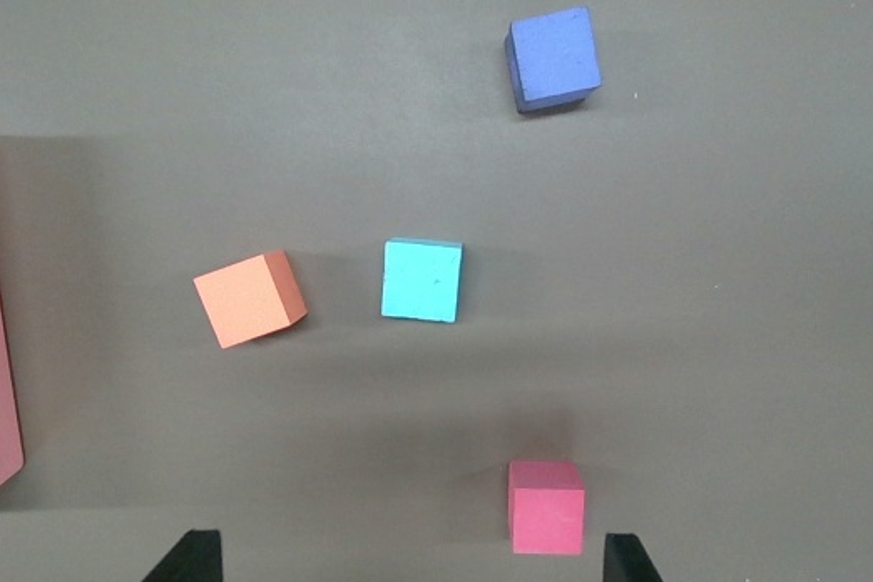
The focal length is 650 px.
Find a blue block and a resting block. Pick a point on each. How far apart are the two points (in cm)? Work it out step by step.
Blue block: at (549, 49), depth ≈ 47.6 cm
Resting block: at (253, 300), depth ≈ 50.6 cm
Offset in the image plane ≈ 29.3 cm
Depth offset = 50.6 − 47.6 = 3.0 cm
Distance = √(offset in the image plane² + depth offset²) = √(29.3² + 3.0²) = 29.5 cm
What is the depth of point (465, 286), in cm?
56.7
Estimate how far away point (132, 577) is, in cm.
61.3
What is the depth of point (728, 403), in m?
0.58
